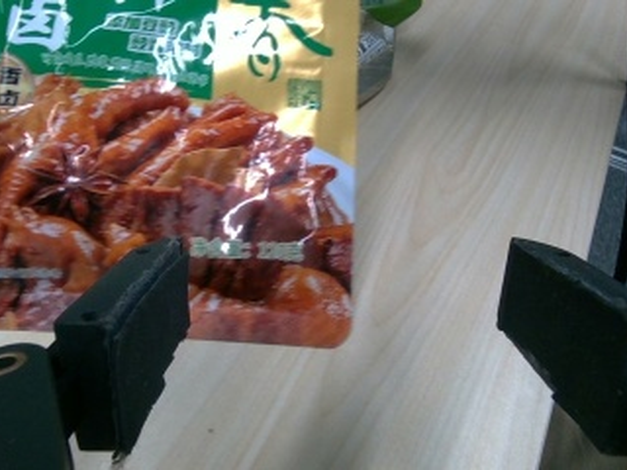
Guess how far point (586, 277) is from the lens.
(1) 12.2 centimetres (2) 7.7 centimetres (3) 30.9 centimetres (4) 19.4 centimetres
2

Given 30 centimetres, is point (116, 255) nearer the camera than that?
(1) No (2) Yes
2

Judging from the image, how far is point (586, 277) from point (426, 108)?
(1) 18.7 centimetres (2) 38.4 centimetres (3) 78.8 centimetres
1

